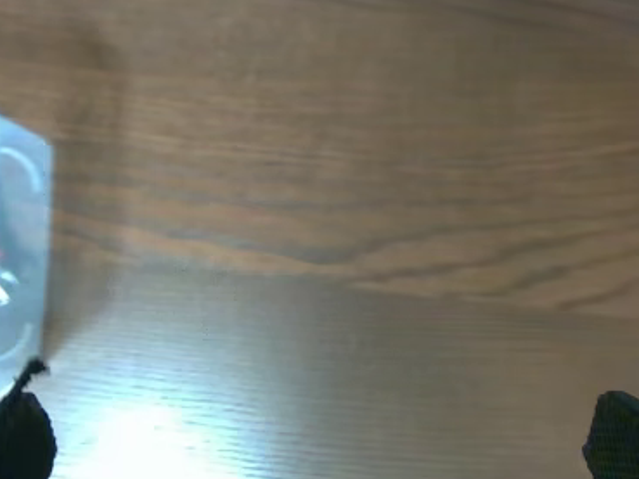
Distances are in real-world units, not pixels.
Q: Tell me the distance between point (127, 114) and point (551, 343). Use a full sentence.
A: Point (127, 114) and point (551, 343) sit about 325 millimetres from each other.
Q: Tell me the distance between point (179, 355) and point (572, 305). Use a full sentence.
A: Point (179, 355) and point (572, 305) sit about 266 millimetres from each other.
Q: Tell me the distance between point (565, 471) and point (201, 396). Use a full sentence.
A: Point (565, 471) and point (201, 396) sit about 248 millimetres from each other.
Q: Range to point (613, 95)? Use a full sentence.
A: As far as I can tell, point (613, 95) is 377 millimetres from the camera.
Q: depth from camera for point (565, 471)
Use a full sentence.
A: Point (565, 471) has a depth from the camera of 376 millimetres.
